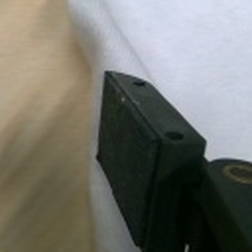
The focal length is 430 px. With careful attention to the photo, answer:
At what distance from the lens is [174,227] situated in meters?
0.08

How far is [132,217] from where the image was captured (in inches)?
3.39

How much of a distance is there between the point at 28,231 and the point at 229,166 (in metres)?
0.06

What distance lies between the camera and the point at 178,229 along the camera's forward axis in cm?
8.3

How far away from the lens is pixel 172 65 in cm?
12.8

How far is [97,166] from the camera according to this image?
118mm

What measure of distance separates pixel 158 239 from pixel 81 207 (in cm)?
3.7

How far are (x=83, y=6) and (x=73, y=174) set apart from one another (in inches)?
1.90

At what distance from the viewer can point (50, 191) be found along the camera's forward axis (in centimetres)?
11.4

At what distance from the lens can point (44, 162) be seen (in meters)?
0.12

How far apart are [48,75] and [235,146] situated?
54 mm

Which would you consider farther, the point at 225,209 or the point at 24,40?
the point at 24,40

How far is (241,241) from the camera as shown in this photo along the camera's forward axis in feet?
0.21

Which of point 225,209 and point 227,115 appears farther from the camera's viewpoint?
point 227,115

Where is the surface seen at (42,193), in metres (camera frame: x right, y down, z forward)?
(-0.022, 0.018, 0.114)

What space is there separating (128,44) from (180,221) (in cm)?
6.0

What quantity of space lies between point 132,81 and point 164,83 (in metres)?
0.03

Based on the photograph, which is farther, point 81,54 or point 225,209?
point 81,54

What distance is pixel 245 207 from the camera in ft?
0.23

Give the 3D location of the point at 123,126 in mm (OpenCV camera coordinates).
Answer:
(-1, 0, 91)

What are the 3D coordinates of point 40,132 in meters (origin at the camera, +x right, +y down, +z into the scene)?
(-0.024, 0.002, 0.117)
